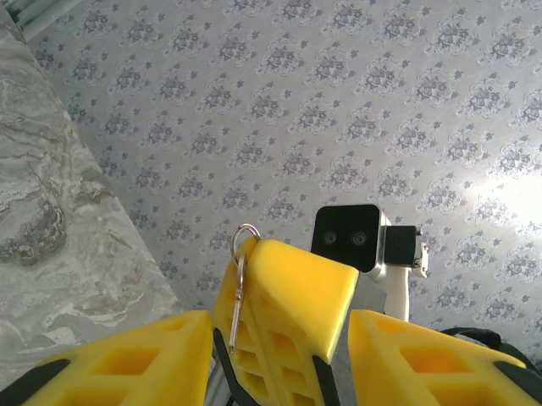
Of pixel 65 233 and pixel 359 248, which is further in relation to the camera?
pixel 65 233

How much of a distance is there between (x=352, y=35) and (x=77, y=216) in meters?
0.515

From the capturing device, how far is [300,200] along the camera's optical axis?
1.994 ft

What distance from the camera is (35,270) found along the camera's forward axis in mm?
364

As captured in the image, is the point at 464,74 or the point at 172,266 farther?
the point at 172,266

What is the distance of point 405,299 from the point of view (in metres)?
0.181

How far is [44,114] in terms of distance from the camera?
0.502 meters

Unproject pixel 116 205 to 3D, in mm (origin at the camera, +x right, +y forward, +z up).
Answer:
(-267, 556, -3)

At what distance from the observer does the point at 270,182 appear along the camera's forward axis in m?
0.609

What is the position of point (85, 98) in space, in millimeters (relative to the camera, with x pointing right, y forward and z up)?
(-361, 625, 200)

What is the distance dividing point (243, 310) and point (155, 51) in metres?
0.617

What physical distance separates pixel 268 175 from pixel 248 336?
0.504 meters

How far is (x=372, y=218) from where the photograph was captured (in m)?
0.189

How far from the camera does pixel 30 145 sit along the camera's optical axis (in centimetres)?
44.5

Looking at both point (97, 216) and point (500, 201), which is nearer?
point (97, 216)

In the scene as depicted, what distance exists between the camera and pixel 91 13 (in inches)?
23.67

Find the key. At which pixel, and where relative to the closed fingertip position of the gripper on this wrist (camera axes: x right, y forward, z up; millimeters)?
(239, 283), offset (-13, 11, 10)

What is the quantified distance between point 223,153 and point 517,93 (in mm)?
505
